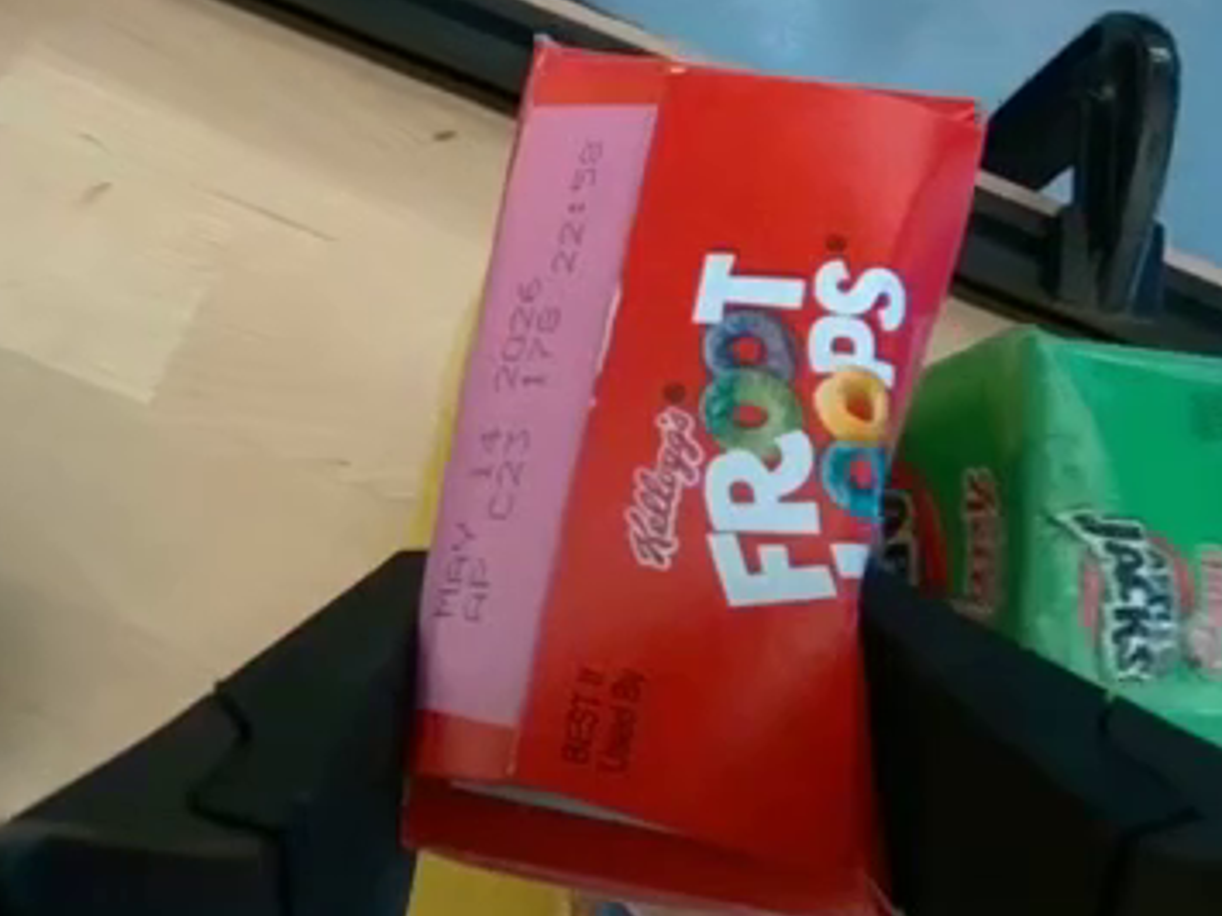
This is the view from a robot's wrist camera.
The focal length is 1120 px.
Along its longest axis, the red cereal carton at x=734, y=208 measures three inches.
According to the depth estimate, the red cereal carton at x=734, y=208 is four inches from the camera.
